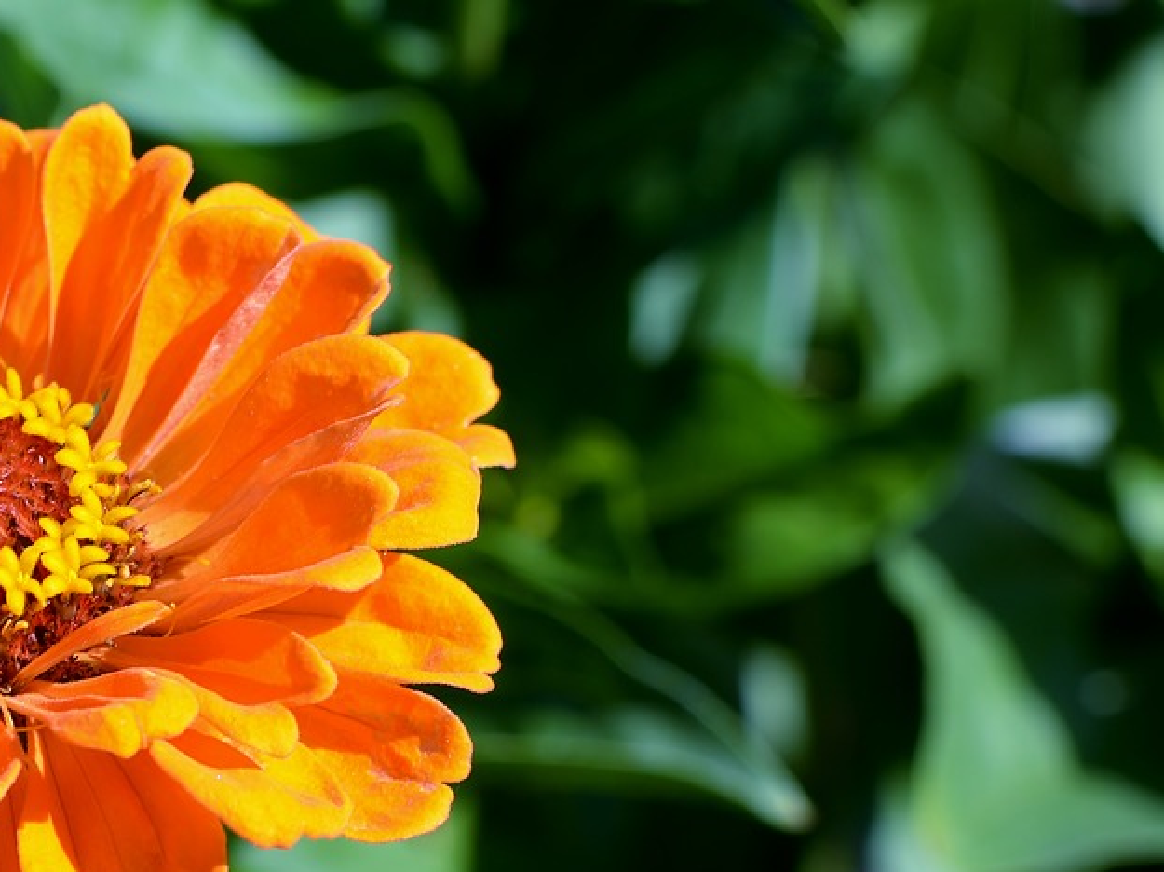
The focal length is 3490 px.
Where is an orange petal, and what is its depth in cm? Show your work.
Pixel: (101, 235)
Endpoints: (71, 390), (118, 112)
Size in pixels = sqrt((118 - 71)^2 + (390 - 112)^2) = 282 px
True size: about 1.7 cm
Distance = focal length * true size / size in pixels = 3490 * 1.7 / 282 = 21.0 cm
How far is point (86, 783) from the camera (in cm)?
20.4
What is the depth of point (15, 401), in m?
0.227
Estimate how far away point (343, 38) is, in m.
0.318
